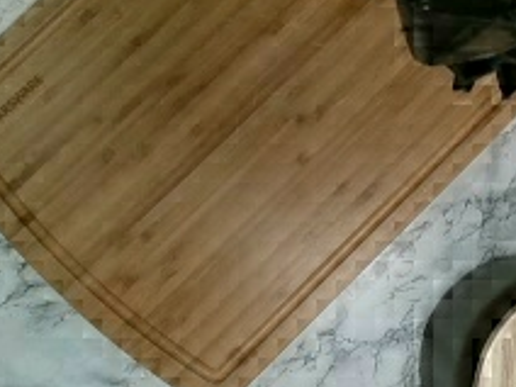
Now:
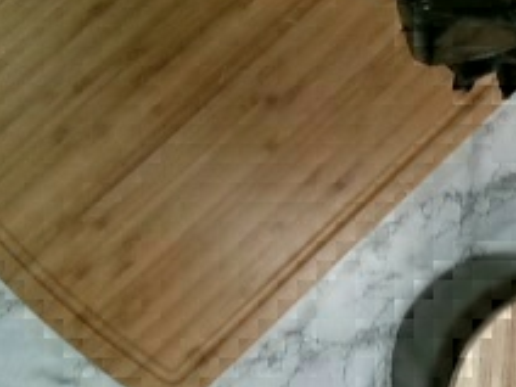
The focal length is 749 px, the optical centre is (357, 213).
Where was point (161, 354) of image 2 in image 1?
[205, 355]
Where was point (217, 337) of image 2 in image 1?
[257, 337]
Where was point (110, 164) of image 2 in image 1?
[154, 180]
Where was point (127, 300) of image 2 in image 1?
[172, 307]
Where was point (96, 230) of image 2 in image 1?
[142, 242]
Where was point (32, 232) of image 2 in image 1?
[84, 245]
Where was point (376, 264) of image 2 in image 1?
[402, 267]
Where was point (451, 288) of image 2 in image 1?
[471, 288]
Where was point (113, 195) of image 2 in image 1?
[157, 210]
